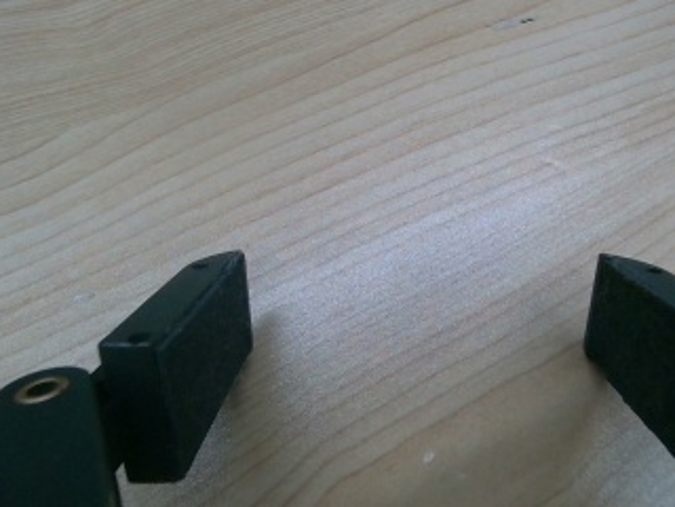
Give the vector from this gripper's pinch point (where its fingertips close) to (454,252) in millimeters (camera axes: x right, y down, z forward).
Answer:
(11, -8, 2)

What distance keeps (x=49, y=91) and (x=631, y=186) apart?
0.17m

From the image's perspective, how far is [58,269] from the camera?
11.5cm

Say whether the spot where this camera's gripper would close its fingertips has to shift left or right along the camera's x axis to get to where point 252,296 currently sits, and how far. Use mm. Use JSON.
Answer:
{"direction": "left", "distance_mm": 39}

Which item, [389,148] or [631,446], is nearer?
[631,446]

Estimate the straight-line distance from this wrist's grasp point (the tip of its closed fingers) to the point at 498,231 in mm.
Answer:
27

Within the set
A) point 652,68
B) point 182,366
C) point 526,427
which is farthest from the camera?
point 652,68

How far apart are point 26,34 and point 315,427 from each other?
0.15 metres

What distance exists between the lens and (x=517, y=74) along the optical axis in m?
0.14

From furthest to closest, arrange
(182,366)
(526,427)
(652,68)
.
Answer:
1. (652,68)
2. (526,427)
3. (182,366)

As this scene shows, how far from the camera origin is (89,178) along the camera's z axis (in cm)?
12.6

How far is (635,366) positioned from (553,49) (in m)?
0.11

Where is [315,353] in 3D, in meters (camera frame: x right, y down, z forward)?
(-0.005, 0.023, 0.105)

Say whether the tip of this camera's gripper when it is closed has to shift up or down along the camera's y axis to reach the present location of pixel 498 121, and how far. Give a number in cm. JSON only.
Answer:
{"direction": "up", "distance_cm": 4.7}

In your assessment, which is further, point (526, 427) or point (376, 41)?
point (376, 41)

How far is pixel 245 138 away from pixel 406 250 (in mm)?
56

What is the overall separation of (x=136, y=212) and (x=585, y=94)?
134mm

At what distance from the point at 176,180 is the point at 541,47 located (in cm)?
12.1

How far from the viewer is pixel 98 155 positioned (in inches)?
5.09

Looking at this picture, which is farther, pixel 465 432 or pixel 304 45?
pixel 304 45

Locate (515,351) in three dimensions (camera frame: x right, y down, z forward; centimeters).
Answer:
(4.2, 2.3, 10.3)

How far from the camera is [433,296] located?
0.360ft

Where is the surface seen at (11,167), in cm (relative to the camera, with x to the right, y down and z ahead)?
(-8.6, -2.3, 12.8)

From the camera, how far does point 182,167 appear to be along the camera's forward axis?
0.417ft

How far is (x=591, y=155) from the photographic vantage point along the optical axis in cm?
12.5

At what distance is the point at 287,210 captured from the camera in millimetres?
121

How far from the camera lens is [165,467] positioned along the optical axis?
2.56 inches
